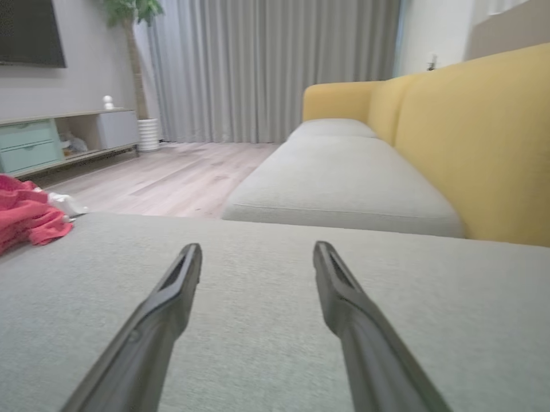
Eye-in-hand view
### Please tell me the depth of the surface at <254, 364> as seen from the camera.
20.7cm

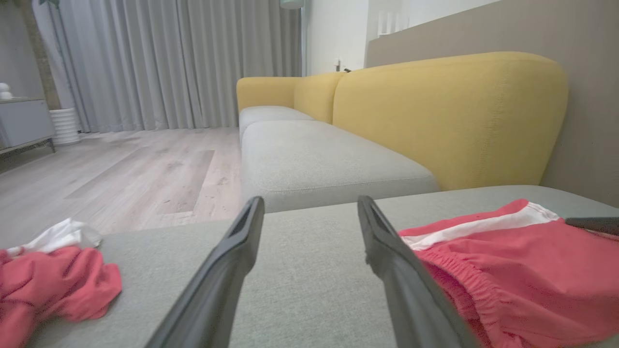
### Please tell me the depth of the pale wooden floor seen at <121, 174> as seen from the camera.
159.3cm

